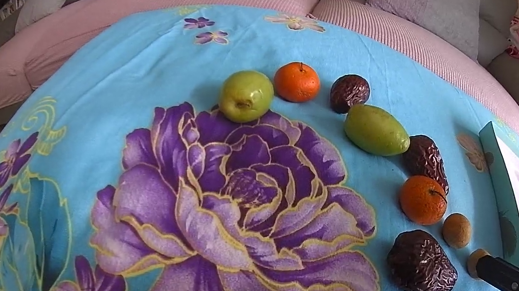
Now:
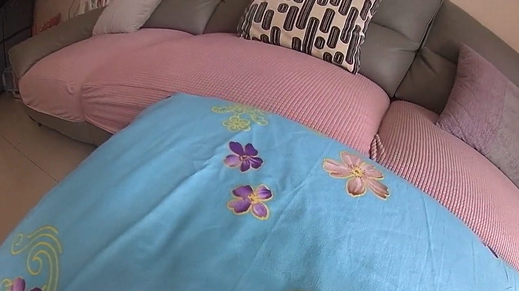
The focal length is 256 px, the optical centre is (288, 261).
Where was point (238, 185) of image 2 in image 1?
[199, 33]
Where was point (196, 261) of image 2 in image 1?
[177, 68]
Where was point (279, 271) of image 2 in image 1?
[246, 62]
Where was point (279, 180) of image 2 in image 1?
[231, 27]
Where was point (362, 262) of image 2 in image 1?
[313, 57]
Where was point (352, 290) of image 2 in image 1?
hidden
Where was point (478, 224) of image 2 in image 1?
[418, 60]
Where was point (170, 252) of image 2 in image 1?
[154, 69]
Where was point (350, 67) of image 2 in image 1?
out of view
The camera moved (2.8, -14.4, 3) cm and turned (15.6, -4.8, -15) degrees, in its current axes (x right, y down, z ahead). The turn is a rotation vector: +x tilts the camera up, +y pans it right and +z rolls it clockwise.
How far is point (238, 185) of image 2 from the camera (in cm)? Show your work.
Same point in image 1: (199, 33)
Lens distortion: too large to triangulate
Depth by eye ≈ 23.4 cm
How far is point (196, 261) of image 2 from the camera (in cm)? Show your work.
Same point in image 1: (177, 68)
Lens distortion: too large to triangulate
Depth by eye ≈ 18.8 cm
